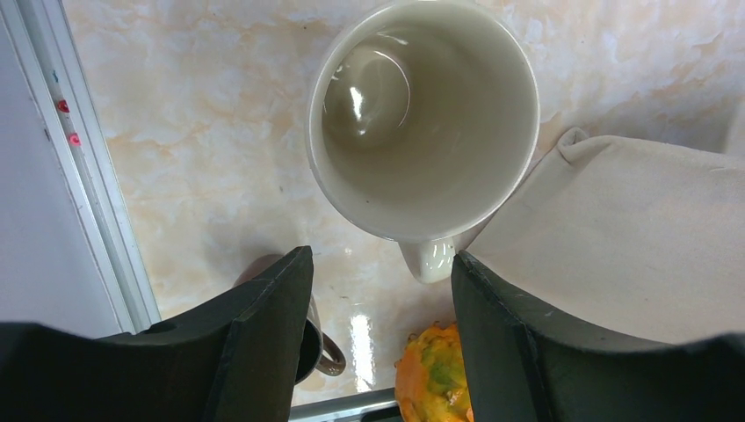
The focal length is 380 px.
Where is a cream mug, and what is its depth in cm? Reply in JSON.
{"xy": [423, 122], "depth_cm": 25.2}
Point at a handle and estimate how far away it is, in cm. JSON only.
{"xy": [332, 365], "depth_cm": 25.7}
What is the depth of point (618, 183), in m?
0.260
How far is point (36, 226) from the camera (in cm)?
26.1
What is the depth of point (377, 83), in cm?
26.2
